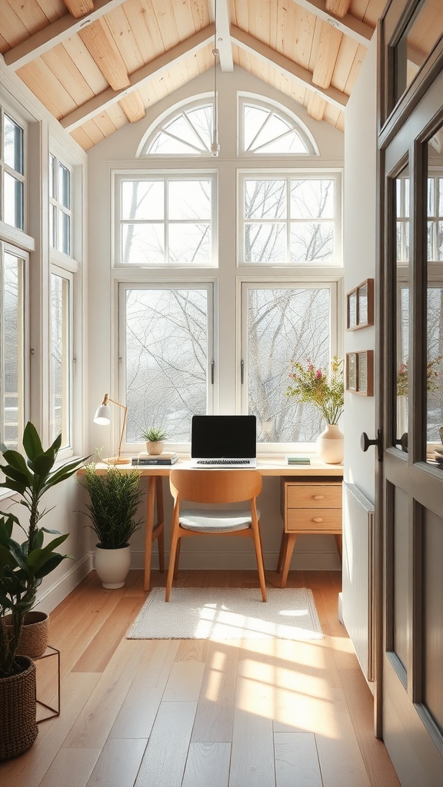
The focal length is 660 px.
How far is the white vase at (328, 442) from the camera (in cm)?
416.8
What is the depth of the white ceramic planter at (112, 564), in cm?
399.8
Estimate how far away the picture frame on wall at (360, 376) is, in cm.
290.6
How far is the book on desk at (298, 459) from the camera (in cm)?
420.3
